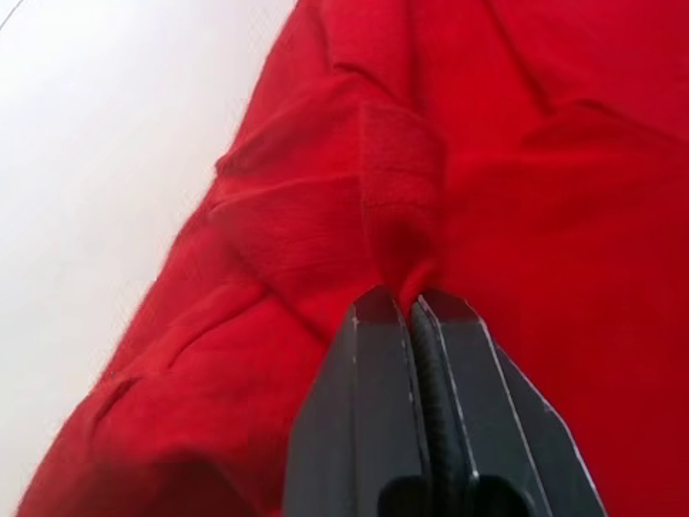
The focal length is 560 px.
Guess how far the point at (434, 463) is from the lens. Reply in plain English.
The point at (434, 463) is at a depth of 2.5 inches.
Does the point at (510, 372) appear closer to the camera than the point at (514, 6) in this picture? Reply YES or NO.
YES
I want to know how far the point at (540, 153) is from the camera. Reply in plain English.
The photo places the point at (540, 153) at a depth of 5.2 inches.
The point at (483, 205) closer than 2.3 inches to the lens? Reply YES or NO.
NO
